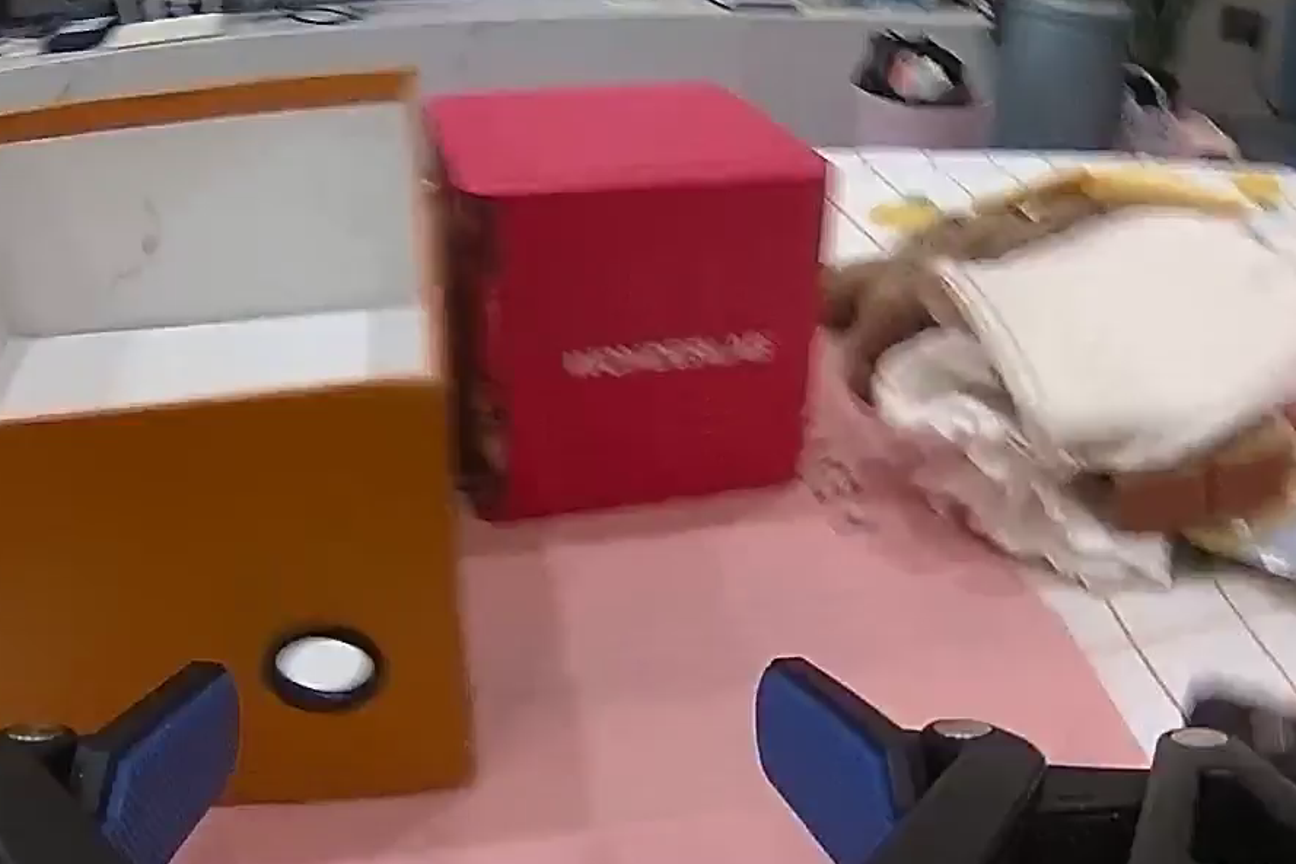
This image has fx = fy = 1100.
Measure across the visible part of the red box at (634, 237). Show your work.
True span ≈ 15.1 cm
Endpoints: (621, 87), (658, 501)
Apparent span = √((658 − 621)² + (501 − 87)²) = 416 px
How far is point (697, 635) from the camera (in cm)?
31.1
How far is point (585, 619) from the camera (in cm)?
32.4
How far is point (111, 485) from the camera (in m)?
0.223
